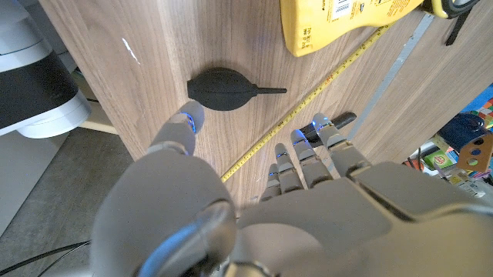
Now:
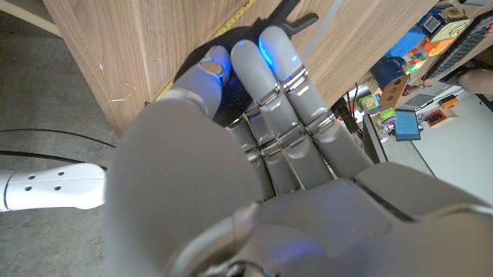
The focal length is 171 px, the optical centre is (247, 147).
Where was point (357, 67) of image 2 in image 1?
[414, 138]
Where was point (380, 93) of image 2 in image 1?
[455, 149]
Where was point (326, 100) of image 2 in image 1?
hidden
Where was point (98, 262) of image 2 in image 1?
out of view
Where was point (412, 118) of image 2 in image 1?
out of view
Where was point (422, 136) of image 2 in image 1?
out of view
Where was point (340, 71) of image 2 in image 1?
[393, 145]
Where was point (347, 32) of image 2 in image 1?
[392, 115]
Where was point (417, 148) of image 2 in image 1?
out of view
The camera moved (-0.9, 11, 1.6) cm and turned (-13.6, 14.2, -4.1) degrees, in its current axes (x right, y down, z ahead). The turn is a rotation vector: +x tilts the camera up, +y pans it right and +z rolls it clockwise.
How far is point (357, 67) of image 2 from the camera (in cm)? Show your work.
Same point in image 1: (414, 138)
Lens distortion: small, but non-square pixels can throw off triangulation
Depth by eye: about 51.2 cm
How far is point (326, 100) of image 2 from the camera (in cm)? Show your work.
Same point in image 1: hidden, so can't triangulate
Depth by eye: about 62.2 cm
